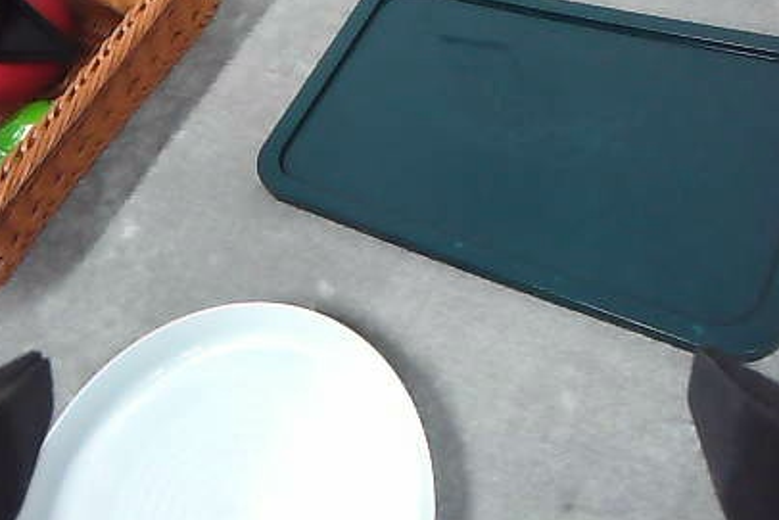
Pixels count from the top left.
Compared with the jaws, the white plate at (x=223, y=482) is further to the left in the image.
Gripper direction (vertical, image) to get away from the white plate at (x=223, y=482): up.
